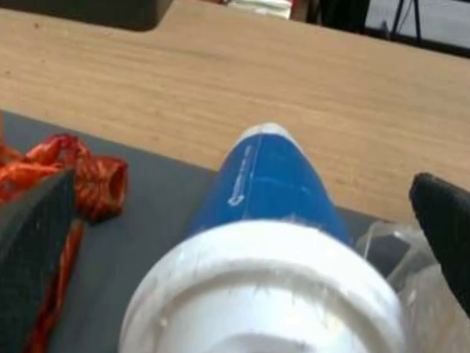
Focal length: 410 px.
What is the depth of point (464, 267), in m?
0.099
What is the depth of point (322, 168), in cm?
28.3
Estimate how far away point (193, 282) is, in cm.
10.5
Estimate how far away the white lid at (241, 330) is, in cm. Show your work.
Physical size ≈ 7.5 cm
Opposite edges: (121, 330), (404, 330)
Size in the image = 404 − 121 = 283 px
Depth = focal length × physical size / size in the image = 410 × 7.5 / 283 = 10.9 cm
